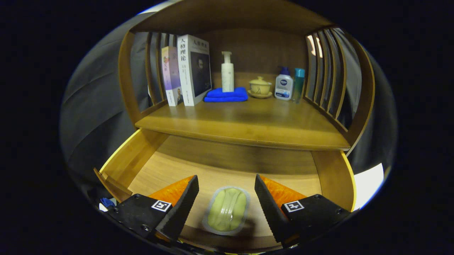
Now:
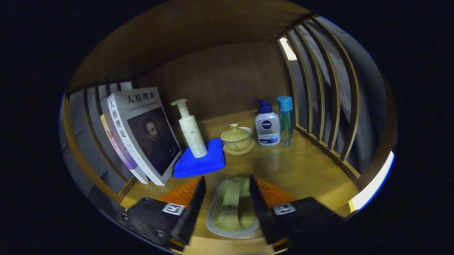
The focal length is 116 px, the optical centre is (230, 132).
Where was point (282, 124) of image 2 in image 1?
[294, 85]
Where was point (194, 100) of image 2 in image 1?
[234, 57]
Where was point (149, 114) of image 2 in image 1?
[201, 55]
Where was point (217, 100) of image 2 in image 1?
[251, 61]
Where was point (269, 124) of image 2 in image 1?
[285, 83]
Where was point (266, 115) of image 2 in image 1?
[284, 76]
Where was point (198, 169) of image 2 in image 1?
[226, 97]
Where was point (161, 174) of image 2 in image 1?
[195, 95]
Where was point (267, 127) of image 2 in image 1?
[283, 84]
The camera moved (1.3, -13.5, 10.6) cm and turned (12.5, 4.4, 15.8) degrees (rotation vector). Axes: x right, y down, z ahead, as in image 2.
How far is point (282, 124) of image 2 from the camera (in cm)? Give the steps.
Match in image 1: (294, 85)
Lens distortion: too large to triangulate
Depth ≈ 26.9 cm
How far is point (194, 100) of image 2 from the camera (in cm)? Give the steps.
Match in image 1: (234, 57)
Lens distortion: too large to triangulate
Depth ≈ 34.5 cm
